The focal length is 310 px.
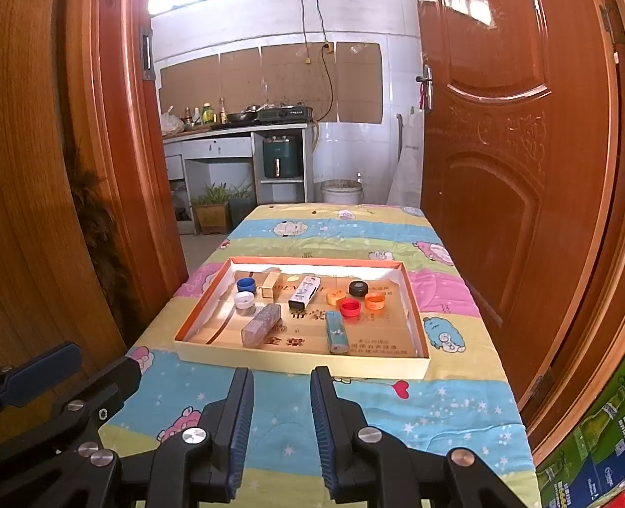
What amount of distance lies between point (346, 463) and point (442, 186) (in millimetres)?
1154

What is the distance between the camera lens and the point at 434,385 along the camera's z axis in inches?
12.04

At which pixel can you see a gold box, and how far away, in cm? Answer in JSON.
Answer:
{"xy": [270, 285], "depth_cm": 46.6}

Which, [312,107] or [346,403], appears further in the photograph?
[312,107]

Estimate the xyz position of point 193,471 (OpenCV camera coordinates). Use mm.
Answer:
(-29, 54, 58)

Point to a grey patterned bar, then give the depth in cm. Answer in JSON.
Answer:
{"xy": [260, 324], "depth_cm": 36.2}

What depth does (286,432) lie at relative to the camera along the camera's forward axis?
258mm

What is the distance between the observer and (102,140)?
0.32 metres

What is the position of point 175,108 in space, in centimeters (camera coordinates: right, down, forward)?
(-111.6, -127.7, 221.6)

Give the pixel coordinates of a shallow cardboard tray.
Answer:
(303, 365)

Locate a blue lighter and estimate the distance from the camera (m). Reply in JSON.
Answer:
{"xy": [336, 330], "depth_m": 0.363}

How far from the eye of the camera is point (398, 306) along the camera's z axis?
438mm

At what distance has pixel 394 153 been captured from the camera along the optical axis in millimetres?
2244

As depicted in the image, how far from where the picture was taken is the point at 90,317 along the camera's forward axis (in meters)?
0.31

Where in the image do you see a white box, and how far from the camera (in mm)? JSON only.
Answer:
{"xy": [303, 293], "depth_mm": 455}

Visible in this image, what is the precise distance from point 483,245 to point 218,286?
77.4cm

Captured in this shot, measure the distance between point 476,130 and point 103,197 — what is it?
0.95m

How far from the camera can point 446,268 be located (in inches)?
21.70

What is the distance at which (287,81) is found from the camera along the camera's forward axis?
2085mm

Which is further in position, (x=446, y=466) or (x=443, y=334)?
(x=443, y=334)

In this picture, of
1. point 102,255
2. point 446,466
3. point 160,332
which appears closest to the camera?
point 446,466

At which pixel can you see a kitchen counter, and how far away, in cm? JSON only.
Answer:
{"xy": [279, 126], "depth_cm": 174.7}

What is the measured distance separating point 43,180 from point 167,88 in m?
2.53
